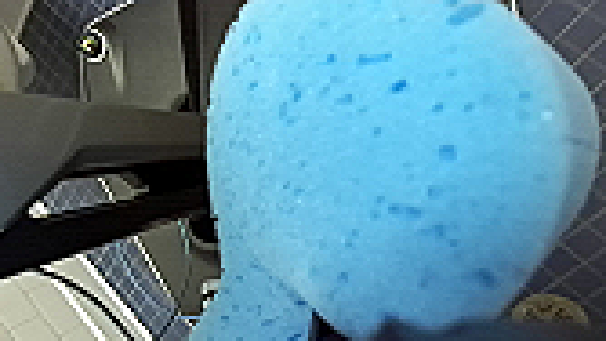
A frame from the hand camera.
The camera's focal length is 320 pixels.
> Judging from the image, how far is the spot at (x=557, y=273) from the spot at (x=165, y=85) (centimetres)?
77.1 centimetres.
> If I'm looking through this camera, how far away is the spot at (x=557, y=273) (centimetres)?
60.3 centimetres.
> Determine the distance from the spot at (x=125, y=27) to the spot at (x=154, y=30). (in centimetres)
6.2 centimetres.
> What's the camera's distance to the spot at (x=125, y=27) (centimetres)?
51.0 centimetres.
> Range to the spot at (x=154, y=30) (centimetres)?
49.3 centimetres.
